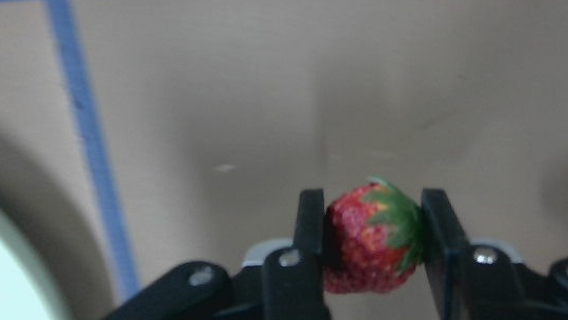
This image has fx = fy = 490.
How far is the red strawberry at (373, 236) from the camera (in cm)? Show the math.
Real size ≈ 3.1 cm
Edges: (373, 182), (373, 292)
Size in pixels = 292 − 182 = 110 px
Depth = focal length × real size / size in pixels = 490 × 3.1 / 110 = 13.8 cm
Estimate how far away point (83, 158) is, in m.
0.19
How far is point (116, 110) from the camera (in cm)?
18.5
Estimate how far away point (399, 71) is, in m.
0.17
